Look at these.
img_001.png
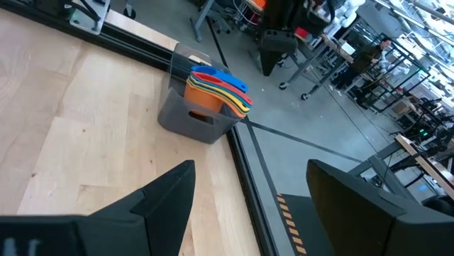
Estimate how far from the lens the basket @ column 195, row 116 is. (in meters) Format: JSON {"answer_m": 0.39}
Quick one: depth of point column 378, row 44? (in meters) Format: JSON {"answer_m": 4.25}
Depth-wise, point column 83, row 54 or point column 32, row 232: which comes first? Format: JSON {"answer": "point column 32, row 232"}
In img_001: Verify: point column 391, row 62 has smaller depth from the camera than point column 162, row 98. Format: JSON {"answer": false}
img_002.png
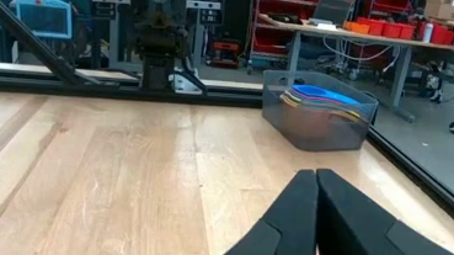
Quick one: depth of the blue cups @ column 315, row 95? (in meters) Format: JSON {"answer_m": 0.62}
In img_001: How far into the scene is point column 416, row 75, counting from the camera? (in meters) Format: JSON {"answer_m": 4.37}
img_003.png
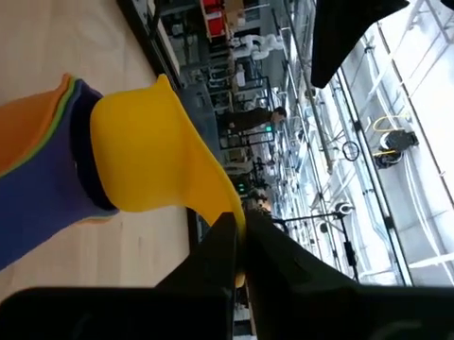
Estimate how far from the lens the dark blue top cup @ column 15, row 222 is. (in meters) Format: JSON {"answer_m": 0.11}
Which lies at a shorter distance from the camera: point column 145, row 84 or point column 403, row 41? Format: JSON {"answer": "point column 145, row 84"}
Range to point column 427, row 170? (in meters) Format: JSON {"answer_m": 3.53}
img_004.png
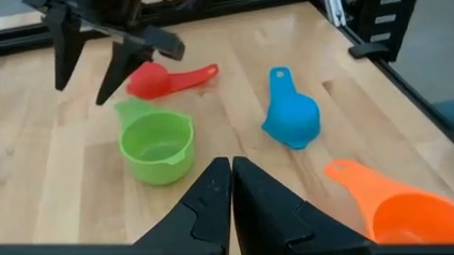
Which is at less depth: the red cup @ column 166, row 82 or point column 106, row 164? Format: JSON {"answer": "point column 106, row 164"}
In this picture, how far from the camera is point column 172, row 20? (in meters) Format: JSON {"answer_m": 0.65}
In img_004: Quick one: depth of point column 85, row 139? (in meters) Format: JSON {"answer_m": 0.44}
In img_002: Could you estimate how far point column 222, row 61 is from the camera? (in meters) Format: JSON {"answer_m": 4.44}
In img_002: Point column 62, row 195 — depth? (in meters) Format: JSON {"answer_m": 0.43}
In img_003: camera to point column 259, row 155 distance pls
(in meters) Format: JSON {"answer_m": 4.78}
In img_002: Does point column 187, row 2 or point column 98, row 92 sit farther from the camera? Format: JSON {"answer": "point column 98, row 92"}
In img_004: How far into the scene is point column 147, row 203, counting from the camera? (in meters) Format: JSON {"answer_m": 0.36}
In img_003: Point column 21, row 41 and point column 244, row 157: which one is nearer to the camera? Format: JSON {"answer": "point column 21, row 41"}
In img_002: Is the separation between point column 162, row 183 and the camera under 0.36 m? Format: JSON {"answer": false}
